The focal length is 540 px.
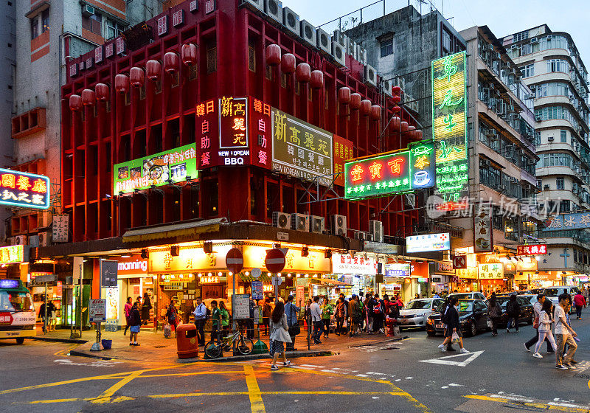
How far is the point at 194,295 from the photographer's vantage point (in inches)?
1004

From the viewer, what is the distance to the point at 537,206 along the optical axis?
59594mm

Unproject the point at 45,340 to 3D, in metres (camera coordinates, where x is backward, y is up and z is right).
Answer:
(-24.86, -6.17, -11.50)

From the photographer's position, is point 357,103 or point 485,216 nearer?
point 357,103

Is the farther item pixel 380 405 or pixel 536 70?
pixel 536 70

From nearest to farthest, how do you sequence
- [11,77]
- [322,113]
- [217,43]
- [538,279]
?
[217,43] < [322,113] < [11,77] < [538,279]

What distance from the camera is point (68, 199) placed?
30.7 meters

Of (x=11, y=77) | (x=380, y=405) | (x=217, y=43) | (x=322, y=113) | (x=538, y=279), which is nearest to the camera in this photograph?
(x=380, y=405)

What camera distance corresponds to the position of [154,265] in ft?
84.7

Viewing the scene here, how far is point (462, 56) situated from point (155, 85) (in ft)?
60.5

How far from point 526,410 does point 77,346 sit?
17609 millimetres

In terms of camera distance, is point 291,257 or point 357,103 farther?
point 357,103

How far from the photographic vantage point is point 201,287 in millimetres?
25156

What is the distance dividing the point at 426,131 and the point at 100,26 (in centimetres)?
2346

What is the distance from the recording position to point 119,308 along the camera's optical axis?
2884 centimetres

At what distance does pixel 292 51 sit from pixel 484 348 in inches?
652

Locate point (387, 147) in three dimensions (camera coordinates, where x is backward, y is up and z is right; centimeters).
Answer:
(-3431, 373, 589)

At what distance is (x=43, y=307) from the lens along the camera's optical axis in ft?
102

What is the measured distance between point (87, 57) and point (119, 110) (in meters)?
5.41

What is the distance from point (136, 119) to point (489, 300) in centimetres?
1911

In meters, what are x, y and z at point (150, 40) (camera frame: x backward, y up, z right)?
(-27.59, 8.51, -7.38)

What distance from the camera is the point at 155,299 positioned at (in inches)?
1064

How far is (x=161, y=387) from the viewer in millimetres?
11172
